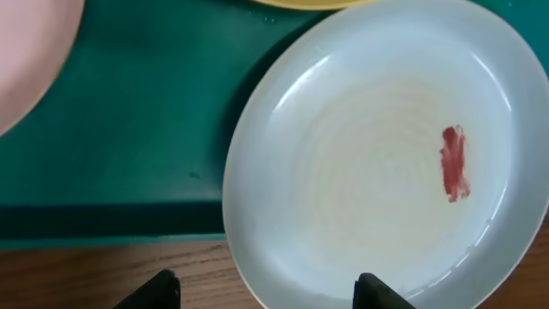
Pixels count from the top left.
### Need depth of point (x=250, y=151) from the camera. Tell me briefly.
Somewhere near 16 centimeters.

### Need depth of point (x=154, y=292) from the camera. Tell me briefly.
Somewhere near 8 centimeters.

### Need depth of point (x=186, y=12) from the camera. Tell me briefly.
Somewhere near 15 centimeters.

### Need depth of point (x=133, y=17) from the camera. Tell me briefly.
Somewhere near 15 centimeters.

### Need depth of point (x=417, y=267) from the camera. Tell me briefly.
Somewhere near 21 centimeters.

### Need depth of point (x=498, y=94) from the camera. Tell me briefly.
Somewhere near 19 centimeters.

